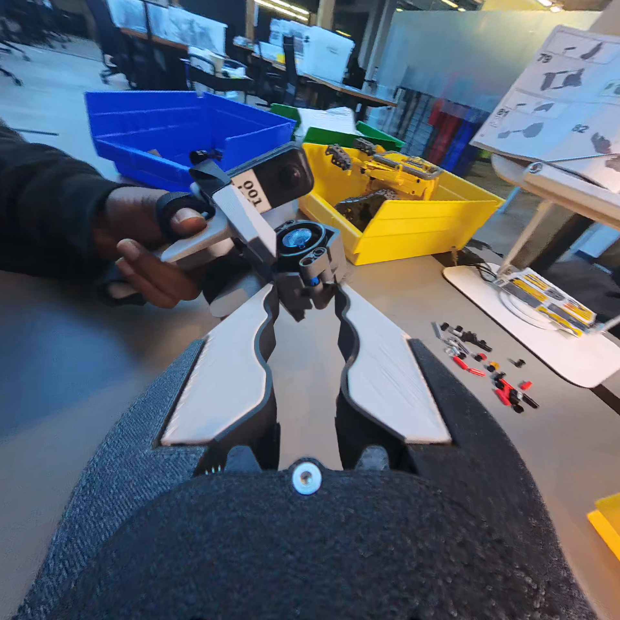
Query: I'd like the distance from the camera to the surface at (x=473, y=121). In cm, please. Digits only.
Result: 382.7
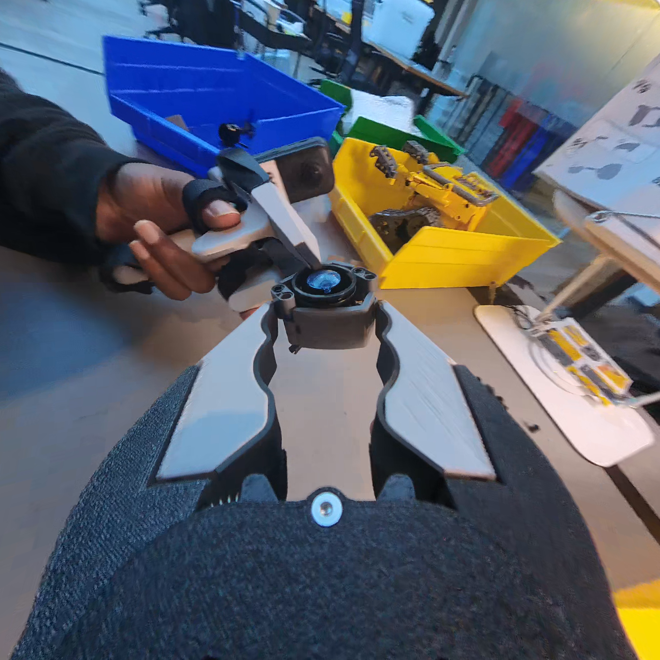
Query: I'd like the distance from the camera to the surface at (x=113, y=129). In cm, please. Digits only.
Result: 39.7
